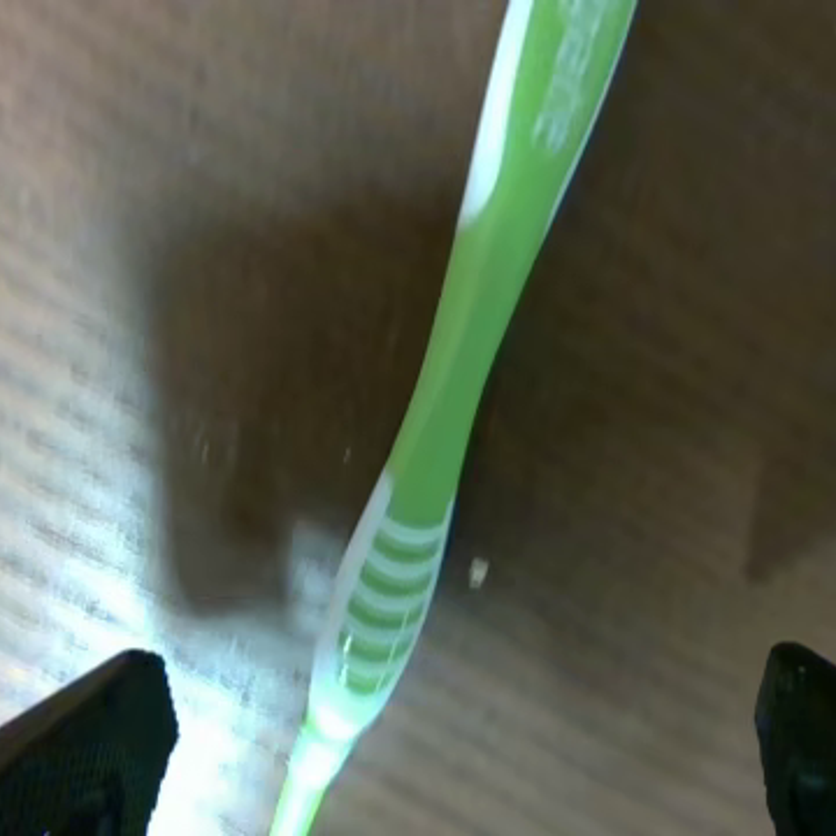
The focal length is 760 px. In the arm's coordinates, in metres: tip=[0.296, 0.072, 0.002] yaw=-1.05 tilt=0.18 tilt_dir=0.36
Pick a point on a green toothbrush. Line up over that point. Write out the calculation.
Green toothbrush: at (563, 35)
Spot straight below the gripper: (438, 626)
Error right in the image: about 0.012 m
Error up in the image: about 0.075 m
Image right, in the arm's axes = (cos(yaw), sin(yaw)) = (cos(-1.05), sin(-1.05)) = (0.498, -0.867)
Image up, in the arm's axes = (-sin(yaw), cos(yaw)) = (0.867, 0.498)
Move = error right * image right + error up * image up = 0.012 * (0.498, -0.867) + 0.075 * (0.867, 0.498) = (0.071, 0.027) m
Target = tip + move = (0.296, 0.072) + (0.071, 0.027) = (0.367, 0.099) m
Length of the move = sqrt(0.071^2 + 0.027^2) = 0.076 m
Already lined up (within 0.02 m)? 0.076 >= 0.02, so no
